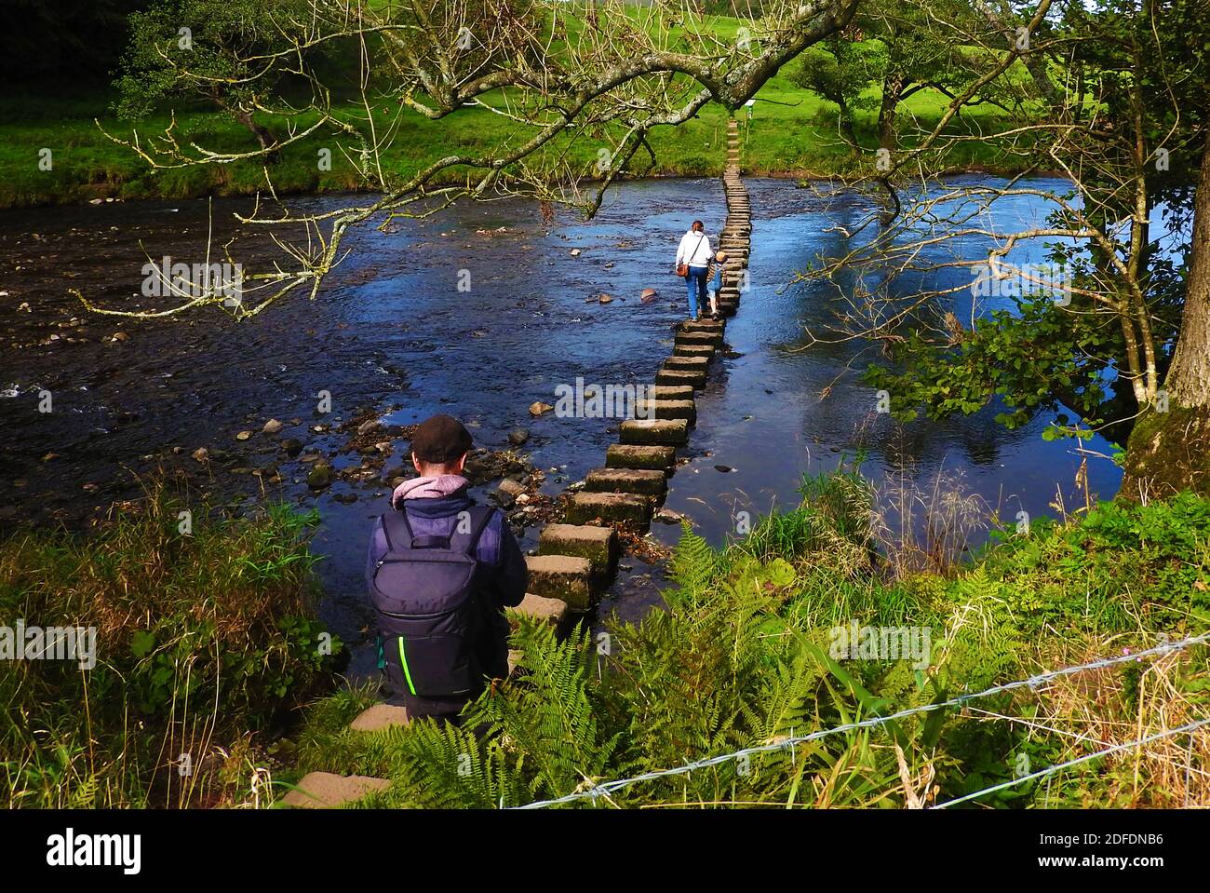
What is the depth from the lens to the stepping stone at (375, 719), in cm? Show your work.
Edges: (350, 724), (406, 711)
Real size across the view ≈ 32.9 cm
Size in the image = √((406 − 350)² + (724 − 711)²) = 57 px
Focal length ≈ 930 px
Depth = focal length × real size / size in the image = 930 × 32.9 / 57 = 536.8 cm
